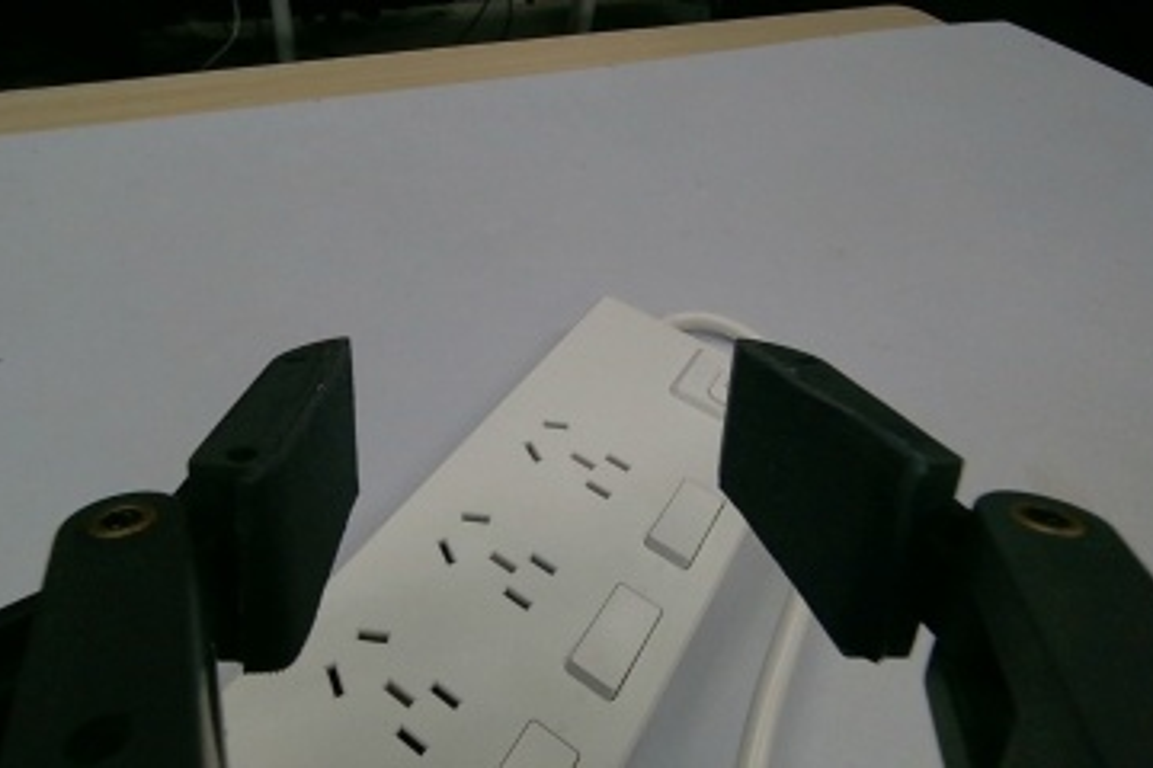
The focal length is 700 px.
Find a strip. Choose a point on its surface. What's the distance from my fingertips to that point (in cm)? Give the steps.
Where the fingertips would meet: at (558, 396), depth: about 11.2 cm
Strip: at (539, 590), depth: about 18.9 cm
Ahead = object depth - fingertip depth = 18.9 - 11.2 = 7.7 cm
Right of the fingertips: about 0.2 cm
Down from the fingertips: about 5.4 cm
Distance = sqrt(ahead^2 + right^2 + down^2) = sqrt(7.7^2 + 0.2^2 + 5.4^2) = 9.4 cm
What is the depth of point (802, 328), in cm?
30.3
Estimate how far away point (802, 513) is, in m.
0.088
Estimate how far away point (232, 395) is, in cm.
26.0
